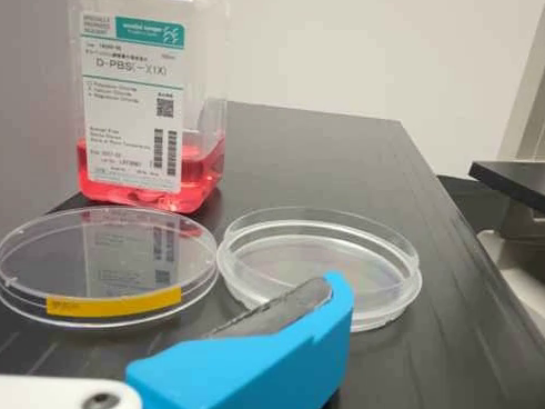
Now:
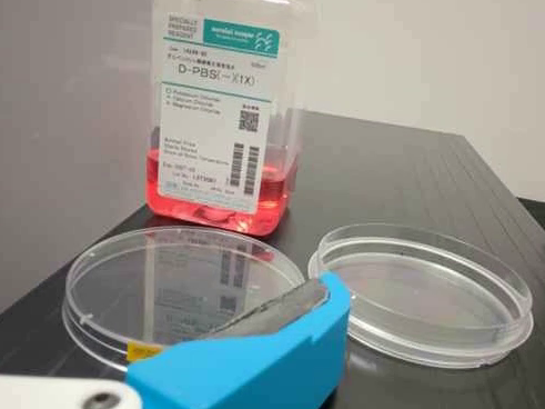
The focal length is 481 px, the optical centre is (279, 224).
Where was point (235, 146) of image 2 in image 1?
[155, 131]
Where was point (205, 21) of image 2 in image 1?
[117, 18]
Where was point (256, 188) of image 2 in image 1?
[178, 169]
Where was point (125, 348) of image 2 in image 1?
[45, 302]
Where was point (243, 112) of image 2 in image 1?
[159, 100]
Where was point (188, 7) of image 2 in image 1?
[100, 6]
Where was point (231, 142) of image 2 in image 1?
[151, 128]
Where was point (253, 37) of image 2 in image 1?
[161, 31]
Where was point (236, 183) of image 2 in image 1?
[159, 166]
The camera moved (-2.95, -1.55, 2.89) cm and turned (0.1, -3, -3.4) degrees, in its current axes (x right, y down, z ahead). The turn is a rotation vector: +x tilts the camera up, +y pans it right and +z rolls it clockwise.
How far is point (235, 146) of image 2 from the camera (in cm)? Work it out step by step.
Match in image 1: (155, 131)
Lens distortion: small
Without the rotation = (155, 131) rotated by (-0.1, 3, 3.4) degrees = (187, 127)
Disparity in x = 187 - 235 = -48 px
Pixels from centre = 187 - 279 = -92 px
Depth = (focal length * move right - pixels from centre * move ahead) / disparity = (481 * (-2.95) - (-92) * 2.89) / (-48) = (-1418.95 - (-265.88)) / (-48) = -1153.07 / (-48) = 24.0 cm
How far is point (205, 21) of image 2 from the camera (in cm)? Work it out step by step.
Match in image 1: (117, 18)
Lens distortion: small
Without the rotation = (117, 18) rotated by (-0.1, 3, 3.4) degrees = (157, 14)
Disparity in x = 157 - 205 = -48 px
Pixels from centre = 157 - 279 = -122 px
Depth = (focal length * move right - pixels from centre * move ahead) / disparity = (481 * (-2.95) - (-122) * 2.89) / (-48) = (-1418.95 - (-352.58)) / (-48) = -1066.37 / (-48) = 22.2 cm
